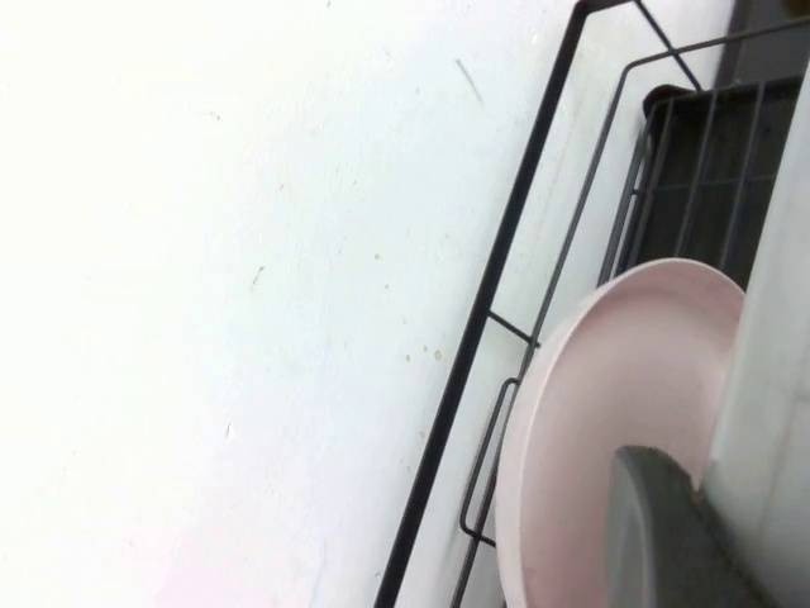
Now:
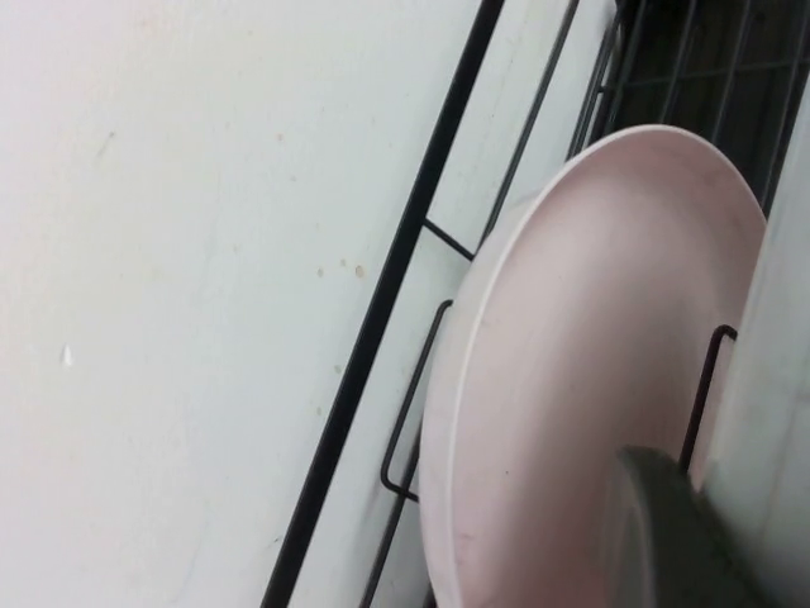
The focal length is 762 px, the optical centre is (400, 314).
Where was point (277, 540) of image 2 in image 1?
[377, 573]
